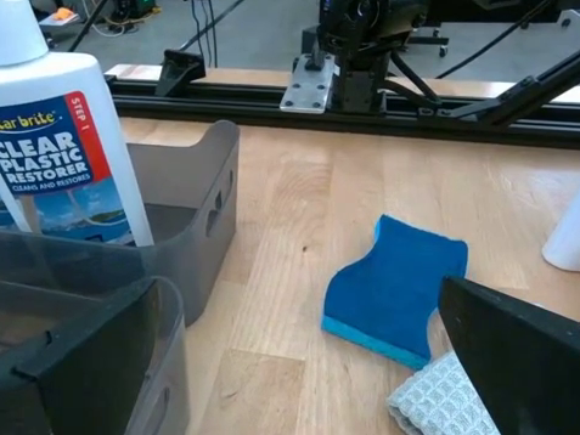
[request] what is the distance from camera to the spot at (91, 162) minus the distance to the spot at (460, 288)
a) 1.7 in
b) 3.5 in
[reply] b
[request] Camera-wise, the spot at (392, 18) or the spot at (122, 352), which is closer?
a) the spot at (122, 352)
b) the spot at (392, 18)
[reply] a
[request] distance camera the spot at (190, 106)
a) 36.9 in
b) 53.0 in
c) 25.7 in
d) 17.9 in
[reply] d
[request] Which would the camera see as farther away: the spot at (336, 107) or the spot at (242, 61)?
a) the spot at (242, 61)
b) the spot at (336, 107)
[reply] a
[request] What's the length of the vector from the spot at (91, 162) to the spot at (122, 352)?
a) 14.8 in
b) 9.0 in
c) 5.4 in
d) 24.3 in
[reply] c
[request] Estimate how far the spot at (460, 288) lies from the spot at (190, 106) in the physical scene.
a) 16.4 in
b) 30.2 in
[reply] a
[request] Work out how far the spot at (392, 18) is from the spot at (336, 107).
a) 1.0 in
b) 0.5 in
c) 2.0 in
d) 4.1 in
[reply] d
